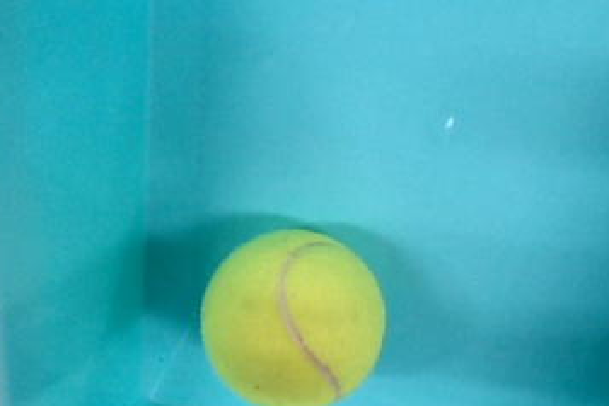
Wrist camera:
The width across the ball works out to 6 cm.
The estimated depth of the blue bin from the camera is 22 cm.
